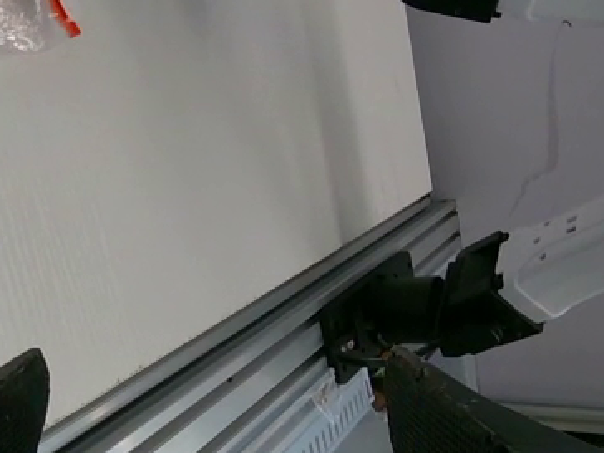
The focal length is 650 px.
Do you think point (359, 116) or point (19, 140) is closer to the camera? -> Point (19, 140)
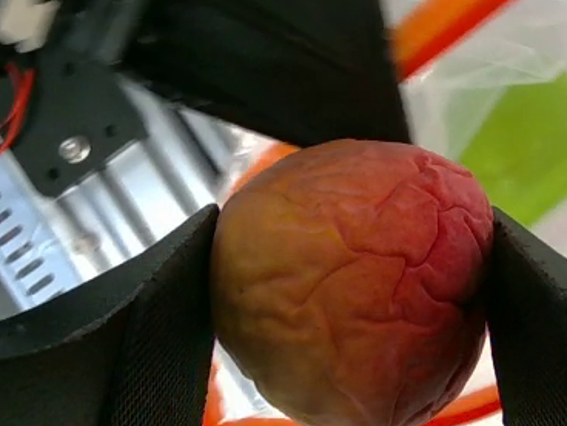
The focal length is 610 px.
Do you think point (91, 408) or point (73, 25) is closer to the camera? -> Point (91, 408)
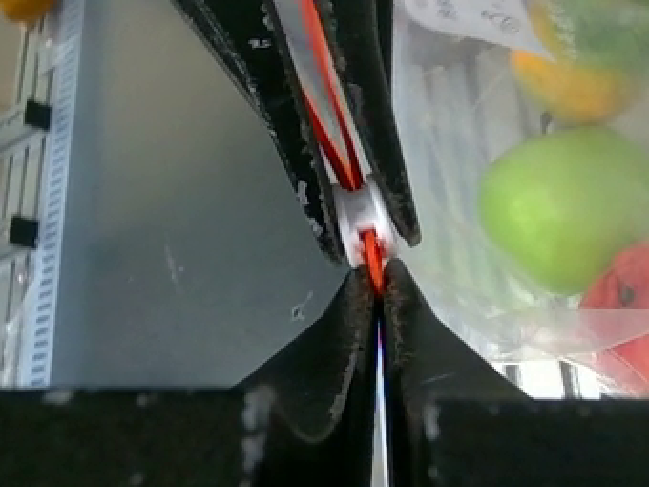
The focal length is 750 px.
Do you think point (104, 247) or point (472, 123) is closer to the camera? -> Point (472, 123)
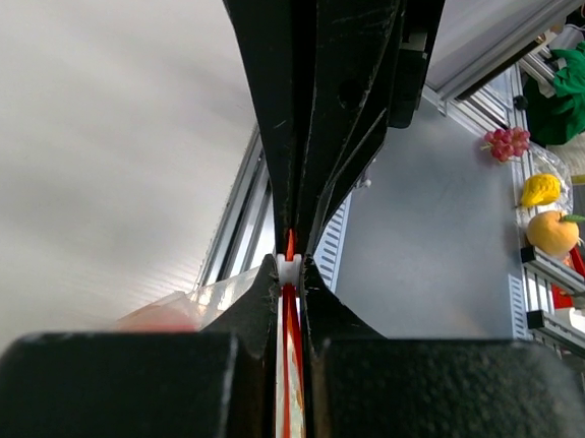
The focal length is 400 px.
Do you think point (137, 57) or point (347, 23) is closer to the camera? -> Point (347, 23)
